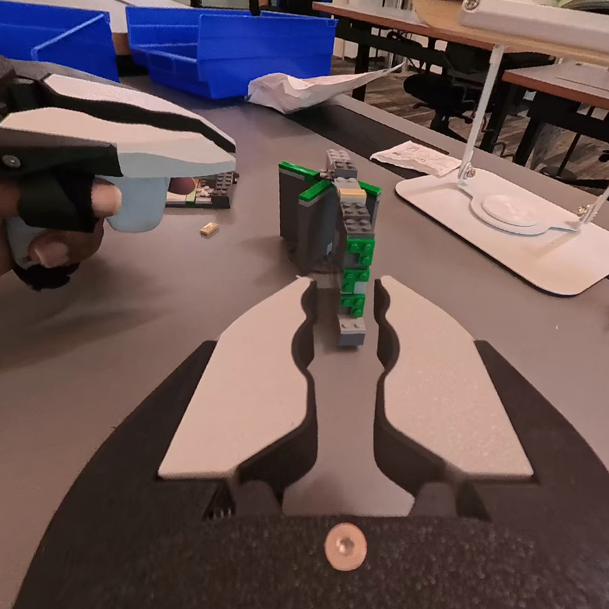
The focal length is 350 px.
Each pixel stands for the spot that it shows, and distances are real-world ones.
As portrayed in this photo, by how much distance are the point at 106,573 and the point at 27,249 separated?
0.657ft

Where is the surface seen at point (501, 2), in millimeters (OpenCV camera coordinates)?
(154, -234, 250)

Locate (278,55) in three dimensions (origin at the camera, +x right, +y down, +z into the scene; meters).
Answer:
(-0.038, -0.414, 0.584)

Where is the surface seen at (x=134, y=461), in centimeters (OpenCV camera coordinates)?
(-3.1, 2.9, 6.9)

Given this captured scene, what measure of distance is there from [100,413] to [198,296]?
94mm

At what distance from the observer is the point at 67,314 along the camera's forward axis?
0.793 ft

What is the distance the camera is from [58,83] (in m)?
0.189

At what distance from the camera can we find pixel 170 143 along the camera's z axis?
0.175m

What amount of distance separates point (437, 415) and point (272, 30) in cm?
66.5

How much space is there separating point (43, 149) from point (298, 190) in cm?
15.7

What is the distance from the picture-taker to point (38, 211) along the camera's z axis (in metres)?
0.170

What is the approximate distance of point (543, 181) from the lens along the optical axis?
440 millimetres

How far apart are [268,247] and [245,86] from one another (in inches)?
16.32

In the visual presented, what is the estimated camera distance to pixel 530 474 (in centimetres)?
5.8

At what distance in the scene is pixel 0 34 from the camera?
51.9 centimetres

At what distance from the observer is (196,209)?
13.59 inches

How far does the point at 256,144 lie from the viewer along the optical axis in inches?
18.64
